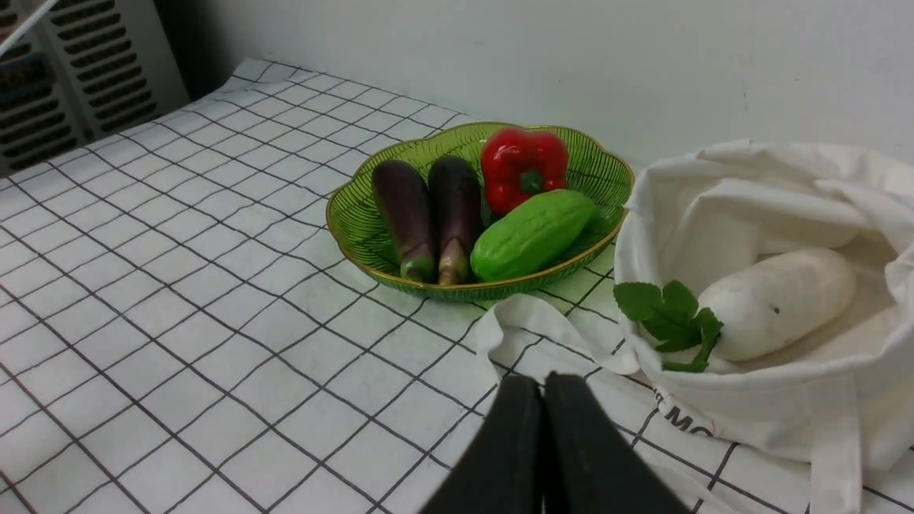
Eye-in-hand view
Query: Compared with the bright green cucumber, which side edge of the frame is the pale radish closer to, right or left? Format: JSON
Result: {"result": "right"}
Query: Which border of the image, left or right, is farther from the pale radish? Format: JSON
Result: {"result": "left"}
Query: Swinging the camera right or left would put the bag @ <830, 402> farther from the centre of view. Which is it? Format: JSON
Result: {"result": "left"}
